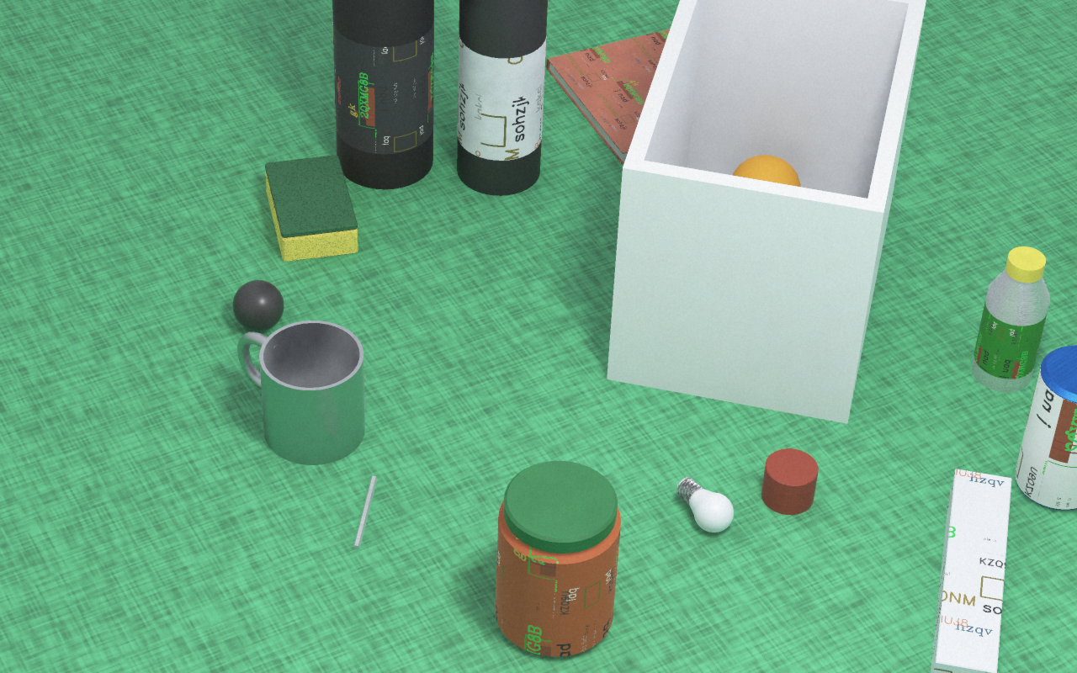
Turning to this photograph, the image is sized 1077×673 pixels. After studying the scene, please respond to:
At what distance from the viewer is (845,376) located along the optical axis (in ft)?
6.155

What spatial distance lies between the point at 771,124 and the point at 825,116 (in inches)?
1.95

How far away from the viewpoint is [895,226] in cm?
210.1

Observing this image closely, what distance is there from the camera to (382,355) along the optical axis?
1.950m

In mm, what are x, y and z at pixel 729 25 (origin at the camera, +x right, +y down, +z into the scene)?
(165, -268, 2028)

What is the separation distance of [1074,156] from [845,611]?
630mm

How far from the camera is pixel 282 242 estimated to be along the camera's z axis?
2020 millimetres

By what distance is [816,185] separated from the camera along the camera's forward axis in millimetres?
2118

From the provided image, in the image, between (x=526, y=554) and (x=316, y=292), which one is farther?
(x=316, y=292)

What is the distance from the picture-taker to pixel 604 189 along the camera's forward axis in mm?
2126

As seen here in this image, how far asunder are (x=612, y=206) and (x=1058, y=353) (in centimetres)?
47.2

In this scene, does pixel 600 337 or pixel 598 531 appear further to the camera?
pixel 600 337

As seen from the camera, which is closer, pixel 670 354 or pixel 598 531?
pixel 598 531

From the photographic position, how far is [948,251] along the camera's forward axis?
2.077 meters

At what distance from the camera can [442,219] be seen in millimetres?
2085

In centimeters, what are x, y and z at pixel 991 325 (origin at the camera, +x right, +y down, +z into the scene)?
(36.8, -0.9, 190.8)

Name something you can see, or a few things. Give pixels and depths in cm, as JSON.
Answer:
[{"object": "jar", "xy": [557, 559], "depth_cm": 164.1}, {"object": "sponge", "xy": [311, 208], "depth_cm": 203.8}]

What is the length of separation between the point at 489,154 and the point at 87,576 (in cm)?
55.6
